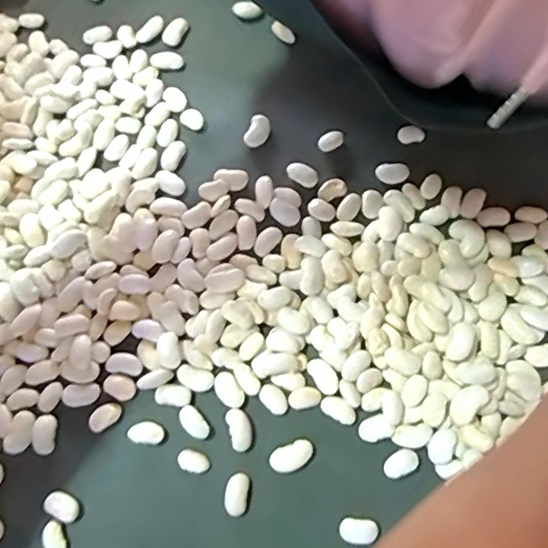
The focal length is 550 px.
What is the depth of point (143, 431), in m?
0.32
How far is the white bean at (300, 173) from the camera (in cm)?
36.2
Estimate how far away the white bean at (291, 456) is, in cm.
31.4
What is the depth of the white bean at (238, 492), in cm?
31.0
